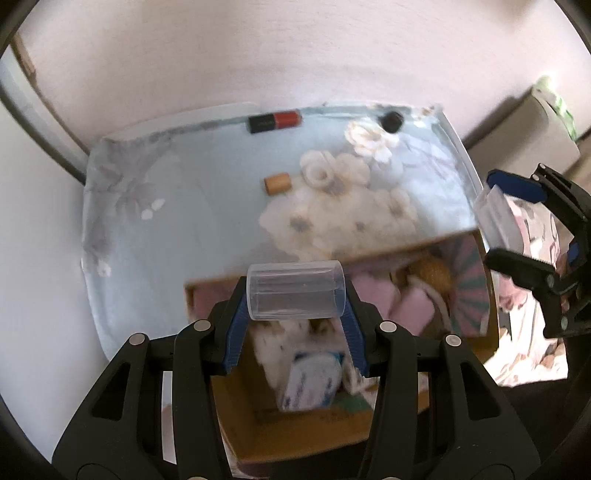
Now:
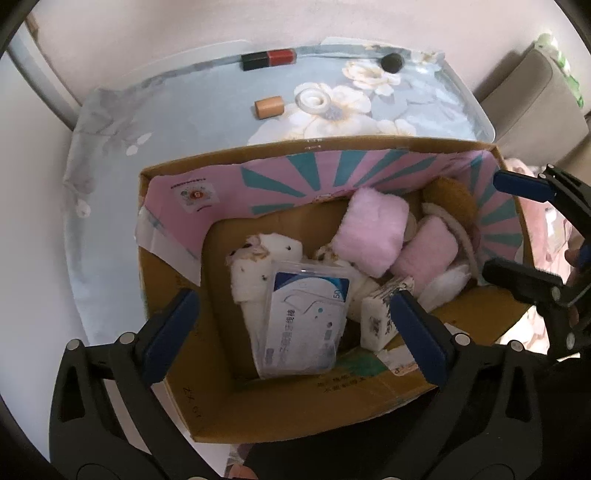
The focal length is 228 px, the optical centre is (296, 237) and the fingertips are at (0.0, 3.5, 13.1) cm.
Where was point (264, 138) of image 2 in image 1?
[273, 216]
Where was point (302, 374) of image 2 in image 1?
[309, 412]
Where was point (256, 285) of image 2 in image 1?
[275, 351]
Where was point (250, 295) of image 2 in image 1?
[270, 358]
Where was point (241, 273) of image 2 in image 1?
[263, 343]
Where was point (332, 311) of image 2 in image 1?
[332, 371]
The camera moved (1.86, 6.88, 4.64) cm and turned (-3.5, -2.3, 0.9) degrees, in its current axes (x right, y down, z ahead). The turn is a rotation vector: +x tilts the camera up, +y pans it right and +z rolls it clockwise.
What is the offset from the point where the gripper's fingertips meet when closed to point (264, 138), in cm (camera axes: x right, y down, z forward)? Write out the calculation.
Match in image 1: (273, 216)
Lens distortion: too large to triangulate
Depth ≈ 24.2 cm
Right of the camera ≈ -3.6 cm
Down from the camera ≈ -11.3 cm
From the fingertips = (right, down, depth) - fingertips = (-3.6, -11.3, 24.2) - (0.0, 3.5, 13.1) = (-3.6, -14.8, 11.1) cm
Is that point where the fingertips would close? no
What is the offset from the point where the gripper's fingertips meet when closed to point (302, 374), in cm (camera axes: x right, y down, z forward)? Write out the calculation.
Match in image 1: (309, 412)
Lens distortion: too large to triangulate
Depth ≈ 16.4 cm
Right of the camera ≈ 0.6 cm
Down from the camera ≈ 11.4 cm
From the fingertips = (right, down, depth) - fingertips = (0.6, 11.4, 16.4) - (0.0, 3.5, 13.1) = (0.6, 7.9, 3.3) cm
Is that point where the fingertips would close? no
